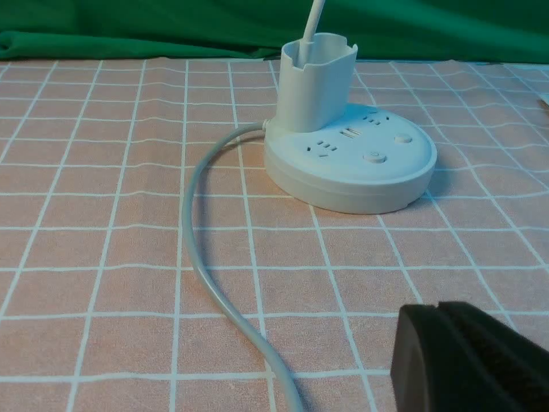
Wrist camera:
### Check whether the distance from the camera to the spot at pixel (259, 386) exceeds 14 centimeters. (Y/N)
Y.

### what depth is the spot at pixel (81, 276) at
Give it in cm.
Around 30.7 centimeters.

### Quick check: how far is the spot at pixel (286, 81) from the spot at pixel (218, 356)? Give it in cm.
That's roughly 22.0 centimeters.

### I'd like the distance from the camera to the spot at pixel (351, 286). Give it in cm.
Around 32.0 centimeters.

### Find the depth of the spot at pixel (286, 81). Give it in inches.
That's 15.6 inches.

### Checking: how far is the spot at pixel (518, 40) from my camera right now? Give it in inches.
Depth: 25.1 inches.

